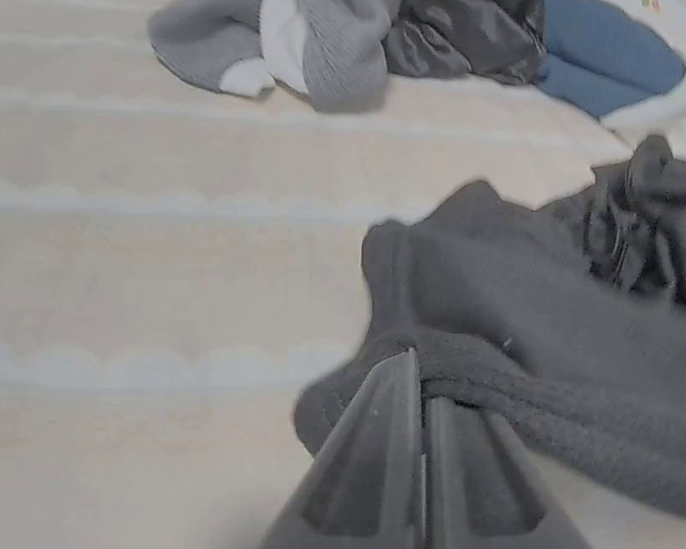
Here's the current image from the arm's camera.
### How much distance separates the camera from pixel x=291, y=81? (in mm)
In camera coordinates, pixel x=291, y=81 has a depth of 249 mm.

### I need to know which of pixel x=197, y=432 and pixel x=369, y=204 is farther from the camera.
Measured from the camera, the farther of pixel x=197, y=432 and pixel x=369, y=204 is pixel x=369, y=204.

### Is the separation between pixel x=187, y=514 and the camera under 300 mm? Return a boolean.
True

### what is distance of pixel x=93, y=345 to the camera
(in mm)
Looking through the camera, pixel x=93, y=345 is about 144 mm away.

### What's the spatial distance between pixel x=93, y=345 and pixel x=91, y=5? (in mm)
Pixel x=93, y=345 and pixel x=91, y=5 sit about 300 mm from each other.

